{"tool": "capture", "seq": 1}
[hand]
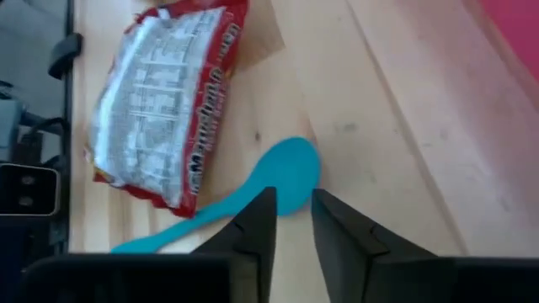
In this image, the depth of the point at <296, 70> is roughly one hundred sixty-four millimetres.
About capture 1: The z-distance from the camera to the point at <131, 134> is one hundred sixty-two millimetres.
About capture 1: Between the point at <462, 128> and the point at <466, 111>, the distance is eight millimetres.
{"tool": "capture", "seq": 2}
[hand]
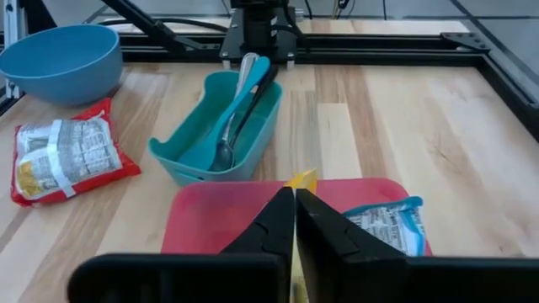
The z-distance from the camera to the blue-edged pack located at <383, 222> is one hundred eighty-eight millimetres.
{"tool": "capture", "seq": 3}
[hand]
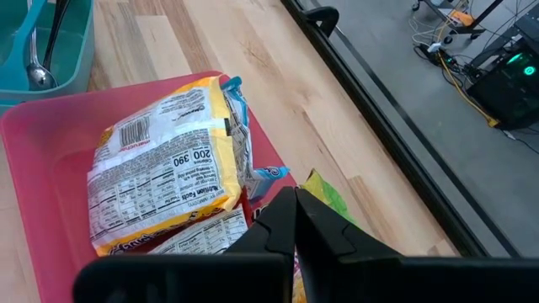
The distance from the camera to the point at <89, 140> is two hundred sixty-nine millimetres.
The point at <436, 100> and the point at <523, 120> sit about six hundred eighty-four millimetres from each other.
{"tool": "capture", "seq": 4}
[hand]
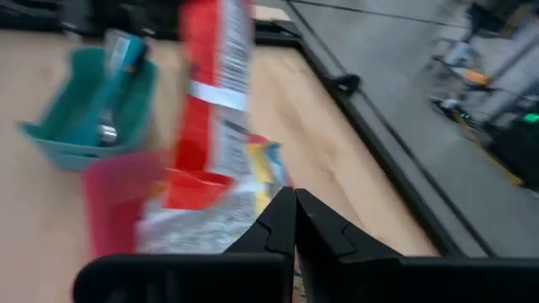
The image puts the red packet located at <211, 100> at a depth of one hundred sixteen millimetres.
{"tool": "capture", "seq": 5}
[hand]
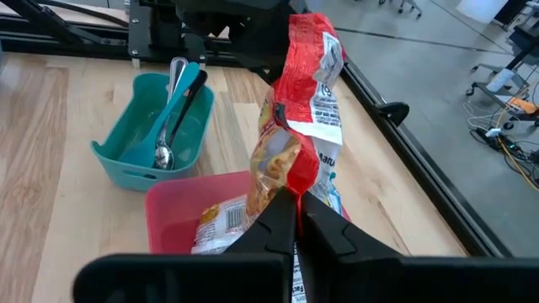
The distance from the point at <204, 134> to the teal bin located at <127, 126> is one hundred three millimetres.
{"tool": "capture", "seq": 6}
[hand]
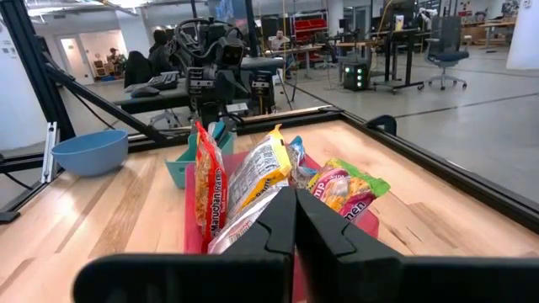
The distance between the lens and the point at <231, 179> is three hundred ninety-five millimetres.
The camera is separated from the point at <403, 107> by three thousand eight hundred eighty-nine millimetres.
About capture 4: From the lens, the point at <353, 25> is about three thousand three hundred twenty-eight millimetres away.
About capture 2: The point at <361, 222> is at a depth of one hundred ninety-six millimetres.
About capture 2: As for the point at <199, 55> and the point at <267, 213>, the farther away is the point at <199, 55>.
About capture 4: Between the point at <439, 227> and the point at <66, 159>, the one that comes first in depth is the point at <66, 159>.
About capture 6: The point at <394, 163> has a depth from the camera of five hundred twelve millimetres.
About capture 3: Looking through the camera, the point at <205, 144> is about one hundred ninety-seven millimetres away.
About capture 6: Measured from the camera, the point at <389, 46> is four thousand five hundred twenty millimetres away.
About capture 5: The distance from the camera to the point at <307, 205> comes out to eighty-five millimetres.
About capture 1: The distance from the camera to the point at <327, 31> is one hundred fifty-nine millimetres.
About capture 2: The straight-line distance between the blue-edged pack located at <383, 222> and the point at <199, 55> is four hundred nine millimetres.
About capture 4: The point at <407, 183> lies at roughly four hundred twenty-five millimetres from the camera.
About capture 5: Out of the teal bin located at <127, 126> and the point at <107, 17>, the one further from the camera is the point at <107, 17>.
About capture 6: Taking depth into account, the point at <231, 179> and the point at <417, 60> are six thousand three hundred ninety-four millimetres apart.
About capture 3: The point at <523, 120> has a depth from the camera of two thousand one hundred seventy-six millimetres.
